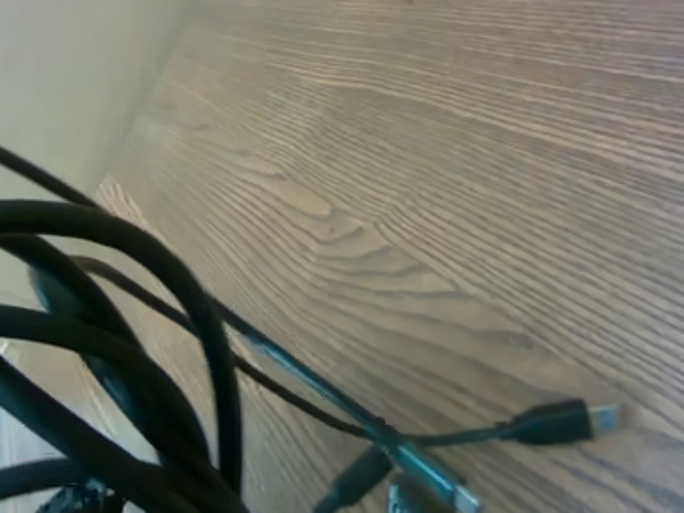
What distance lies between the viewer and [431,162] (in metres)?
0.390

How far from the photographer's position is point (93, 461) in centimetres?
8.4

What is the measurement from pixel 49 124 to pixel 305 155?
0.451 meters

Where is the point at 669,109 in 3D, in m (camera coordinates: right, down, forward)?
(0.146, -0.066, 0.299)

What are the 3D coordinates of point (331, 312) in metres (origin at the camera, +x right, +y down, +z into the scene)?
(-0.008, 0.037, 0.399)

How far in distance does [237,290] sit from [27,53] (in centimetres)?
47.2

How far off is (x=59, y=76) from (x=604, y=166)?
0.674 metres

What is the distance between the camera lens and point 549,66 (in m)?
0.356

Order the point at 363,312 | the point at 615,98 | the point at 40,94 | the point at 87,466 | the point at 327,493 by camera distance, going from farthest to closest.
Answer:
the point at 40,94 > the point at 363,312 > the point at 327,493 > the point at 615,98 > the point at 87,466

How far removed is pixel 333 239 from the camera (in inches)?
16.79

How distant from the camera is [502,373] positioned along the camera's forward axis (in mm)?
304

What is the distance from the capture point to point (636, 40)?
325mm

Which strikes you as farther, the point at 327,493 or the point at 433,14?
the point at 433,14

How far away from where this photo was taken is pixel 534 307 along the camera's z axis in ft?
1.004

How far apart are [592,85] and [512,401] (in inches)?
6.53

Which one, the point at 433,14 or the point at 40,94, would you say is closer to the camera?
the point at 433,14

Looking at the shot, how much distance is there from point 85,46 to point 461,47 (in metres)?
0.539

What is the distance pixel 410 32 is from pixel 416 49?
2.1 centimetres

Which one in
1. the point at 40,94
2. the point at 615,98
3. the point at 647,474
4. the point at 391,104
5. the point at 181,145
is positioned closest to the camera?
the point at 647,474

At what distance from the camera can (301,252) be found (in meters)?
0.443

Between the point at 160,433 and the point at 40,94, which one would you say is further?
the point at 40,94

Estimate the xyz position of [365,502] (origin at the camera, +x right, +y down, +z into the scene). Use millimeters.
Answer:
(12, 132, 327)

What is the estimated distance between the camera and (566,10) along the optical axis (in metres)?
0.362
